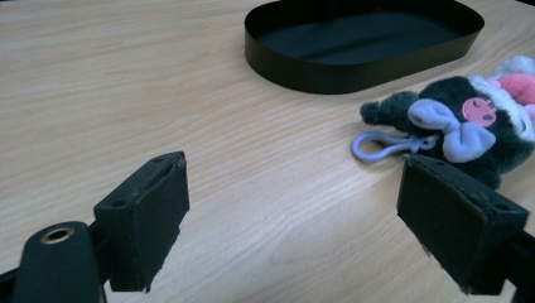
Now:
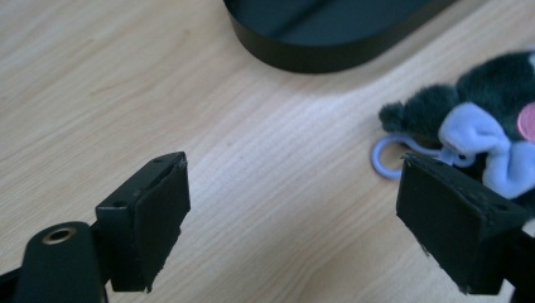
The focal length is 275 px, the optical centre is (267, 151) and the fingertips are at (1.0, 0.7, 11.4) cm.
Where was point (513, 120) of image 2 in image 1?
[459, 108]
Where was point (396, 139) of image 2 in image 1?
[373, 134]
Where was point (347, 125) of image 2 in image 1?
[332, 126]
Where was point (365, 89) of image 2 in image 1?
[348, 106]
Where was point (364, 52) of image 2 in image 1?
[351, 82]
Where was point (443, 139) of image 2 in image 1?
[411, 114]
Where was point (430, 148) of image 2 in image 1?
[401, 138]
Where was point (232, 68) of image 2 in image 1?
[239, 79]
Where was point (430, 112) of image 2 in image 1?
[400, 106]
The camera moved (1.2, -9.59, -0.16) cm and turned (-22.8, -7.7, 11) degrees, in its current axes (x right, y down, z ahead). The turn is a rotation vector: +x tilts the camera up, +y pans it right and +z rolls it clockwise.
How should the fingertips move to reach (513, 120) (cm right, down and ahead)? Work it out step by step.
Match in image 1: (459, 108)
Lens distortion: small
Without the rotation = (459, 108) rotated by (22.8, 7.7, -11) degrees = (542, -91)
Parallax in y = -91 - 120 = -211 px
Pixels from centre = -91 - 151 = -242 px
Depth = (focal length * move down - pixels from centre * move ahead) / parallax = (275 * (-9.59) - (-242) * (-0.16)) / (-211) = (-2637.25 - 38.72) / (-211) = -2675.97 / (-211) = 12.7 cm
Right of the camera ≈ 11.5 cm
Down from the camera ≈ -1.5 cm
Offset = (right, down, depth) - fingertips = (11.5, -1.5, 12.7) - (1.0, 0.7, 11.4) = (10.5, -2.2, 1.3) cm
Between the fingers? no
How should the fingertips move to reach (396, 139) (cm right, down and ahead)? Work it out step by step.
Match in image 1: (373, 134)
Lens distortion: small
Without the rotation = (373, 134) rotated by (22.8, 7.7, -11) degrees = (418, -20)
Parallax in y = -20 - 139 = -159 px
Pixels from centre = -20 - 151 = -171 px
Depth = (focal length * move down - pixels from centre * move ahead) / parallax = (275 * (-9.59) - (-171) * (-0.16)) / (-159) = (-2637.25 - 27.36) / (-159) = -2664.61 / (-159) = 16.8 cm
Right of the camera = (x - centre x) * depth / focal length = (396 - 267) * 16.8 / 275 = 7.9 cm
Down from the camera = (y - centre y) * depth / focal length = (139 - 151) * 16.8 / 275 = -0.7 cm
Offset = (right, down, depth) - fingertips = (7.9, -0.7, 16.8) - (1.0, 0.7, 11.4) = (6.9, -1.4, 5.4) cm
Between the fingers? no
